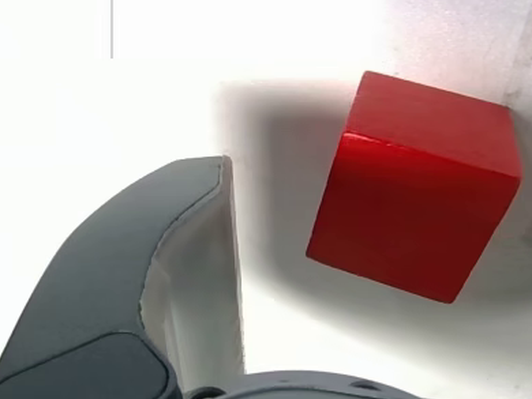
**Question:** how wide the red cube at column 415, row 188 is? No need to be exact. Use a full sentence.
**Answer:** A gripper closing on the red cube at column 415, row 188 needs an opening of about 0.04 m.

